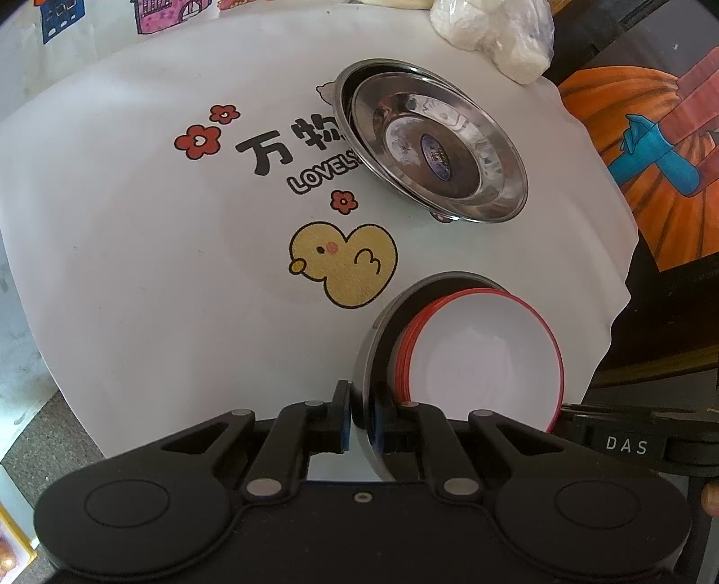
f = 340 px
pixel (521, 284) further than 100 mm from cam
Yes
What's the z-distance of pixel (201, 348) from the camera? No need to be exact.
160 mm
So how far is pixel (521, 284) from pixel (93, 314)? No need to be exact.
312 mm
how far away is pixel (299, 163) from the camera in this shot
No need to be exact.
208 mm
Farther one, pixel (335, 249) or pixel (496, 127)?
Pixel (496, 127)
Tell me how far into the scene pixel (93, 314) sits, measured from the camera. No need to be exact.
138 mm
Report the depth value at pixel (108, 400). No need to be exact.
132 mm
